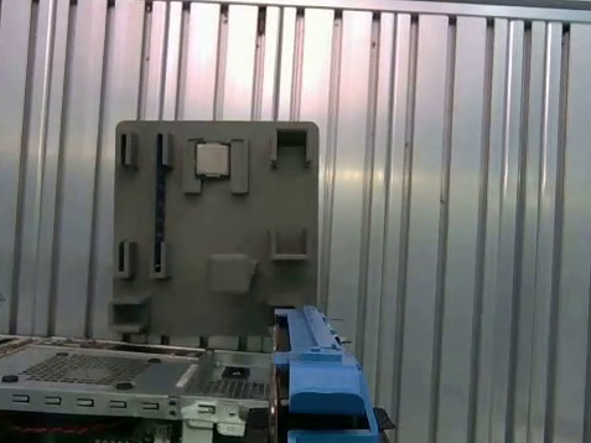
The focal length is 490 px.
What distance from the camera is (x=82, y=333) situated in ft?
1.614

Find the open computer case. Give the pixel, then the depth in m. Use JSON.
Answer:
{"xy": [73, 370], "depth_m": 0.371}

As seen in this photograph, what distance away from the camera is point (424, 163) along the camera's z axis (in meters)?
0.514

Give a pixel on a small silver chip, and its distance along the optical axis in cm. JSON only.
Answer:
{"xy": [213, 158], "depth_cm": 49.2}

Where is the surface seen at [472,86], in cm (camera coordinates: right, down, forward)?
(18.4, -14.0, 52.0)

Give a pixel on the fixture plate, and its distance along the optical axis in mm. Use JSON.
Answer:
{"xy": [216, 227], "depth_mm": 495}

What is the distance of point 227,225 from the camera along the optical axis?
496 mm

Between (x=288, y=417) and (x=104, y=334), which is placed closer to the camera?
(x=288, y=417)

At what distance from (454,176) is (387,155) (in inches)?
2.84

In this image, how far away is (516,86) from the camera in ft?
1.710

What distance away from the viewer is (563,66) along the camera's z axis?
0.529 m

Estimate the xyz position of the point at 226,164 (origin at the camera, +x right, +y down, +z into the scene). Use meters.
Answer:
(-0.070, -0.057, 0.494)

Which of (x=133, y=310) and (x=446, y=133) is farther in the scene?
(x=446, y=133)

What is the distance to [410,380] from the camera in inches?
19.63

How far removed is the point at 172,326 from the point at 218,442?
179 mm

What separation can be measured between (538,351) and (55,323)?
1.636 ft

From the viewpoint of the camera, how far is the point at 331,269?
0.504m

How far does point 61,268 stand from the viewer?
49.7cm

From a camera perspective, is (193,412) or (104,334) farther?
(104,334)

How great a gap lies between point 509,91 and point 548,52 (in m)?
0.058
